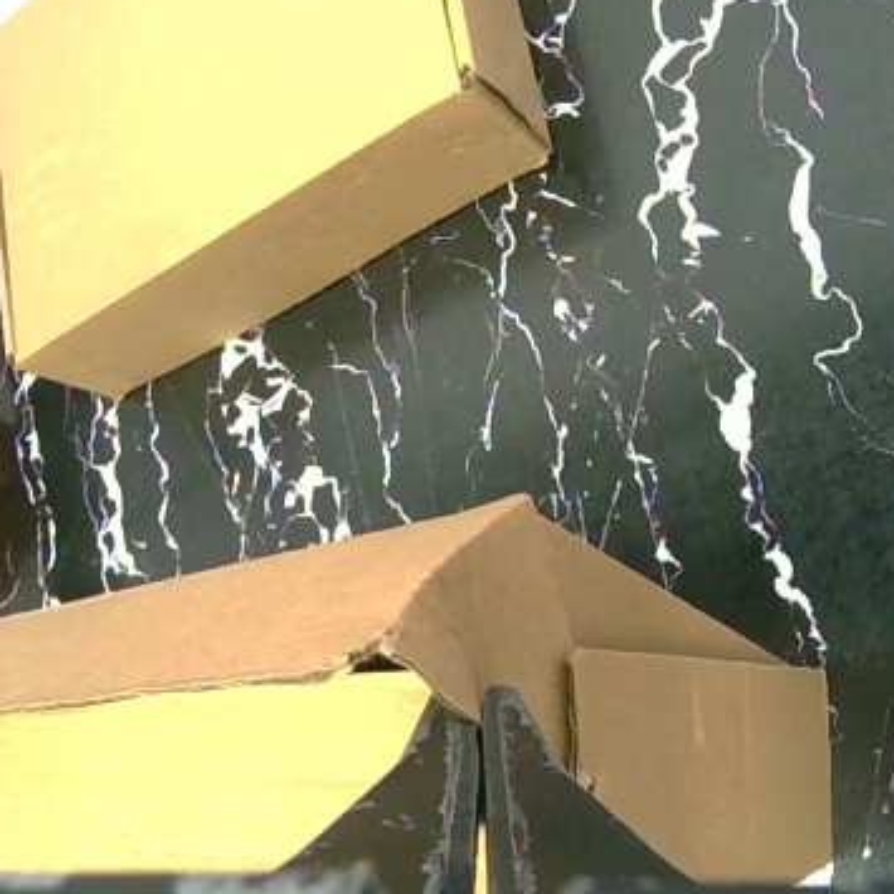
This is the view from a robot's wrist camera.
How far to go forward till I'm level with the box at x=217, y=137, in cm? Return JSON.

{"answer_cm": 31.0}

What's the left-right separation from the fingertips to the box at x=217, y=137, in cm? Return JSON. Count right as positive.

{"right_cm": -10.8}

